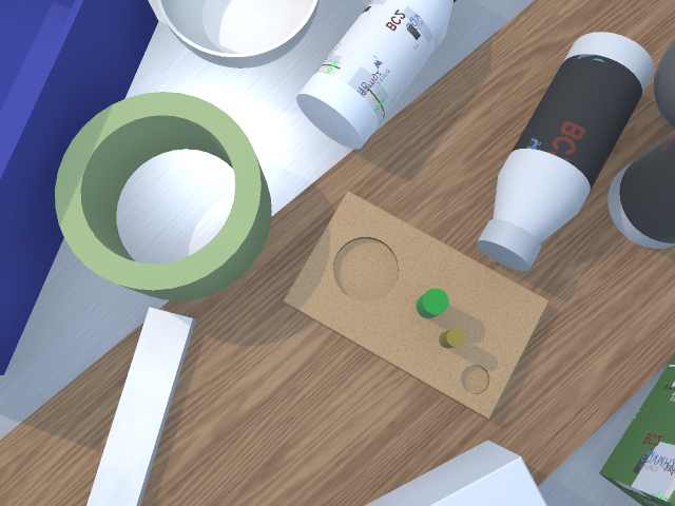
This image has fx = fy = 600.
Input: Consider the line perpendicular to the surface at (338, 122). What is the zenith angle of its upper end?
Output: About 90 degrees
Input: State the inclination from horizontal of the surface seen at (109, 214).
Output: About 90 degrees
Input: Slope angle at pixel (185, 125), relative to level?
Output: About 90 degrees
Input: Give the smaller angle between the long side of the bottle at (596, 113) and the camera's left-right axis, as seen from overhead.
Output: About 59 degrees
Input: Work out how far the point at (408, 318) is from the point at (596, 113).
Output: About 6 inches
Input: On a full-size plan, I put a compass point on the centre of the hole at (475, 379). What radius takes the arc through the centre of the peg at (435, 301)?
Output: About 2 inches
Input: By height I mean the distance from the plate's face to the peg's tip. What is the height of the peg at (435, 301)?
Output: About 1 inch
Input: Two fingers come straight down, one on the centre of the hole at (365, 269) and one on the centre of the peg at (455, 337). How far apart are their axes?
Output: About 2 inches
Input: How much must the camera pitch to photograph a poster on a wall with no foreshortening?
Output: About 79 degrees
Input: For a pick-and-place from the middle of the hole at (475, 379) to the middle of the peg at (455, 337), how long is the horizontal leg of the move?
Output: About 1 inch
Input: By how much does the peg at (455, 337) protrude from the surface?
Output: About 1 inch
